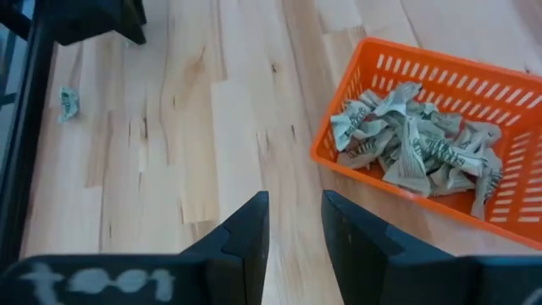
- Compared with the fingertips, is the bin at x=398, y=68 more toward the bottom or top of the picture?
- Top.
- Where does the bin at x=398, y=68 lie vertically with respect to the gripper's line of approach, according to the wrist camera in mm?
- 46 millimeters up.
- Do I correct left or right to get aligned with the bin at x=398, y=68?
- Right.
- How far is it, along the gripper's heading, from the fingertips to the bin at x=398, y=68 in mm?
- Approx. 141 millimeters.
